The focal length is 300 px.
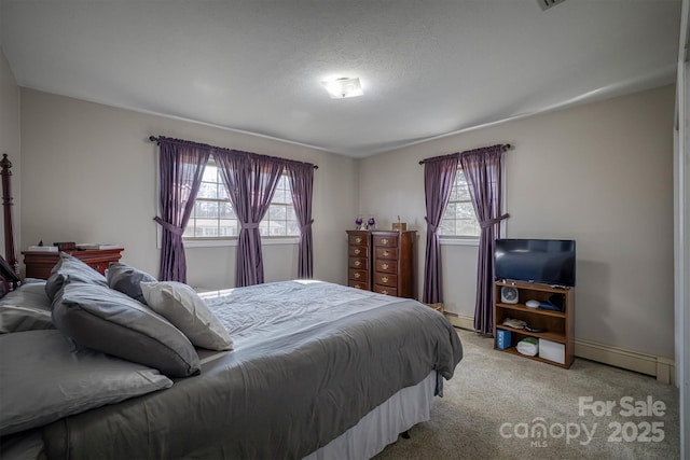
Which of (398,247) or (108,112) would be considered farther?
(398,247)

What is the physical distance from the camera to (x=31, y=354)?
36.2 inches

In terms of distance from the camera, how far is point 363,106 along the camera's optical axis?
3.16 metres

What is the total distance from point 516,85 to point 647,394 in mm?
2805

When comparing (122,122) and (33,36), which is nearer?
(33,36)

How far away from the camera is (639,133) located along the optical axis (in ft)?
9.25

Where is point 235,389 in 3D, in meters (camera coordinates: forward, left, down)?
(1.15, 0.42, 0.61)

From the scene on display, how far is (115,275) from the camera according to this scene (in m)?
1.58

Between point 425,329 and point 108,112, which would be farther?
point 108,112

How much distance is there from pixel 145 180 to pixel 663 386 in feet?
17.7

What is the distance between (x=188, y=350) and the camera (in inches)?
45.7

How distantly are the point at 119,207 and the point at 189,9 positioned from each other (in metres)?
2.34

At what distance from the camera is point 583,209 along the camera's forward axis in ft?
10.2

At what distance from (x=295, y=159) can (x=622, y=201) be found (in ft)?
13.0

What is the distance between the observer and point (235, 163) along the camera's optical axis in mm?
3941

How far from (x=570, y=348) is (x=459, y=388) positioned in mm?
1360

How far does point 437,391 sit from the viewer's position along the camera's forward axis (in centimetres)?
211

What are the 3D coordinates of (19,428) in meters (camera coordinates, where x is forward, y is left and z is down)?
(0.76, 0.82, 0.50)

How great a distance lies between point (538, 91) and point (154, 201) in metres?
4.17

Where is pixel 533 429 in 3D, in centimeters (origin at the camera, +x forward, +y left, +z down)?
(202, -127, 135)

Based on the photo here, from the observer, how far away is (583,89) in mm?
2768

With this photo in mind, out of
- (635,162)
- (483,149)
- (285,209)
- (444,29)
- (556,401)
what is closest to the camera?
(444,29)

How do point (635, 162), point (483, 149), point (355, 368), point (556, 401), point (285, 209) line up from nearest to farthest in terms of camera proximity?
point (355, 368) < point (556, 401) < point (635, 162) < point (483, 149) < point (285, 209)
